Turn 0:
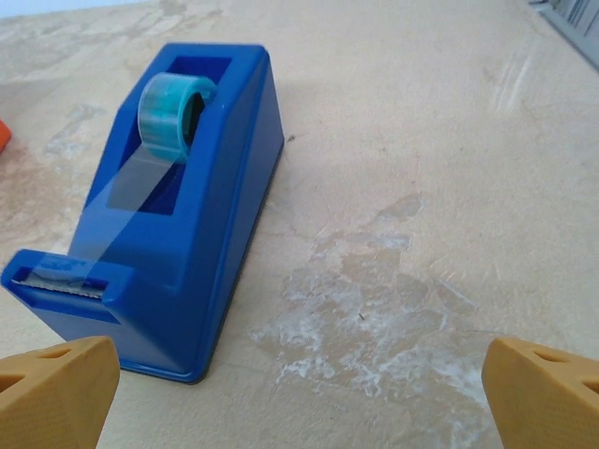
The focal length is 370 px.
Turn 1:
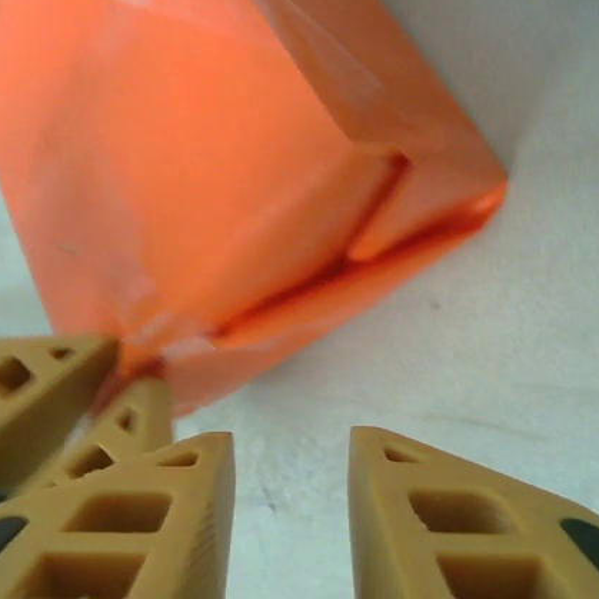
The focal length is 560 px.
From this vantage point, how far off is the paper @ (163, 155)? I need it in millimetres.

130

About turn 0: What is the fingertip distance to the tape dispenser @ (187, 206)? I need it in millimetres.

75

